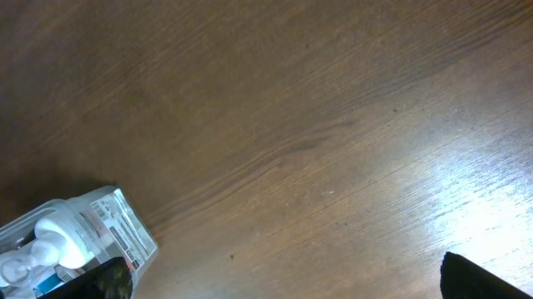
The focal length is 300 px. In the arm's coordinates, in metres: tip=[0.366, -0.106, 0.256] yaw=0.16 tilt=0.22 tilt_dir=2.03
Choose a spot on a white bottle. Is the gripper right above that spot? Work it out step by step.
White bottle: pixel (57, 247)
Spot straight below the gripper: (291, 146)
Gap right in the picture ≈ -0.220 m
Gap up in the picture ≈ -0.084 m
Picture right, in the arm's axes = (cos(yaw), sin(yaw)) = (cos(0.16), sin(0.16)) = (0.987, 0.159)
Picture up, in the arm's axes = (-sin(yaw), cos(yaw)) = (-0.159, 0.987)
Move = gap right * picture right + gap up * picture up = -0.220 * (0.987, 0.159) + (-0.084) * (-0.159, 0.987) = (-0.204, -0.118) m
New position = tip + move = (0.366, -0.106) + (-0.204, -0.118) = (0.162, -0.224) m
Distance to move = sqrt((-0.204)^2 + (-0.118)^2) = 0.236 m
Lined up (within 0.02 m)? 0.236 >= 0.02, so no
